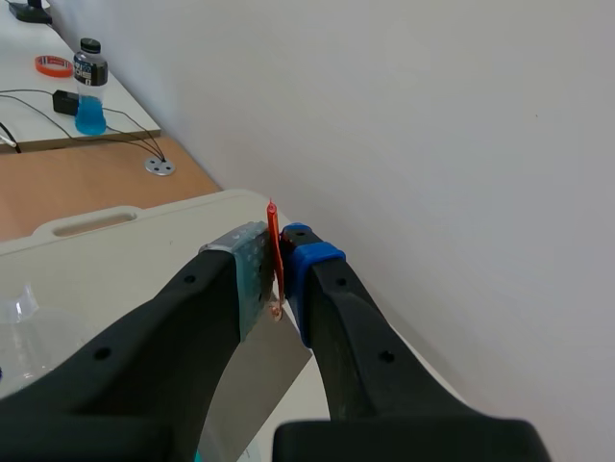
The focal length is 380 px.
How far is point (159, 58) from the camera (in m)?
0.99
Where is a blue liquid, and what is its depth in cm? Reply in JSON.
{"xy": [90, 122], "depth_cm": 92.9}
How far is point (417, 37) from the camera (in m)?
0.54
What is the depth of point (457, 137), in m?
0.55
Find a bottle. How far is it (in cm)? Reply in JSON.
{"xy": [90, 64], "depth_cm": 82.4}
